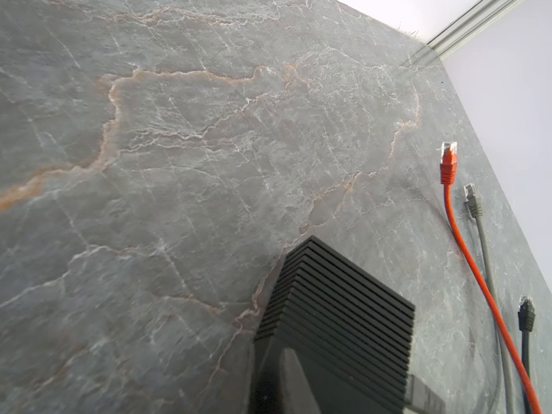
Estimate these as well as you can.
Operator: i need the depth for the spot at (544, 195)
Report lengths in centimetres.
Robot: Estimated at 51.1 centimetres.
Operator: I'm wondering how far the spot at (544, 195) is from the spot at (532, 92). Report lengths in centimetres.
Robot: The distance is about 18.1 centimetres.
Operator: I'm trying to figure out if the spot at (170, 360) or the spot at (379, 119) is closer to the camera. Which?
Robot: The spot at (170, 360) is nearer the lens.
